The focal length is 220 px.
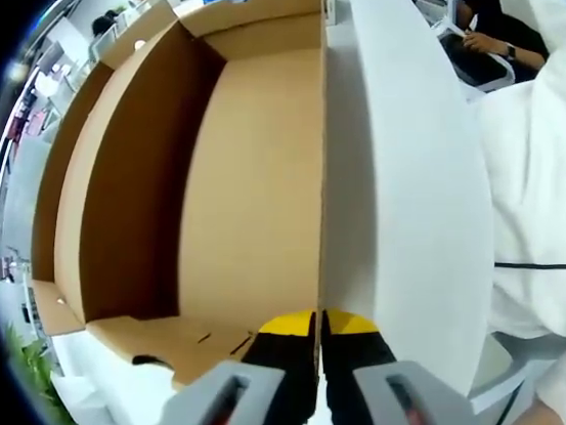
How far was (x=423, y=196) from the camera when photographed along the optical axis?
0.457 feet

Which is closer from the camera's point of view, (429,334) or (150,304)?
(429,334)

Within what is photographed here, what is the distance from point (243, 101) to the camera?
0.20m

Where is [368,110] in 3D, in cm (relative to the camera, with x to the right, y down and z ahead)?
(7.2, -9.1, 16.3)

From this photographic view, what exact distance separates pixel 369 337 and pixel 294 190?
119 mm

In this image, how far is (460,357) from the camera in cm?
10.3

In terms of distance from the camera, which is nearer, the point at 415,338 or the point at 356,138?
the point at 415,338

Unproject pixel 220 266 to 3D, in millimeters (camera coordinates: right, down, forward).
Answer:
(-52, 44, 168)

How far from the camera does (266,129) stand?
182 mm

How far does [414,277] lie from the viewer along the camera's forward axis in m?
0.13

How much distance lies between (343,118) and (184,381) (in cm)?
21.1

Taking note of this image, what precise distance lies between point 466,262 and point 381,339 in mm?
119

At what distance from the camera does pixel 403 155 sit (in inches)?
5.86

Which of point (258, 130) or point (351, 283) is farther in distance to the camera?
point (258, 130)

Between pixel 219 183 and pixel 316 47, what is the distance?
184mm

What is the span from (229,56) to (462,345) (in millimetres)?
389

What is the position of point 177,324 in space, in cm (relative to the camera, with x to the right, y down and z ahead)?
(-9.0, 8.9, 14.5)

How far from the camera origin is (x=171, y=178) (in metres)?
0.20

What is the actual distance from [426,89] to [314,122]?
0.12 metres

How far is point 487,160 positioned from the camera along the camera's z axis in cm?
12.7

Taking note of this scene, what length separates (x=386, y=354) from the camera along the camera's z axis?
0.06 meters
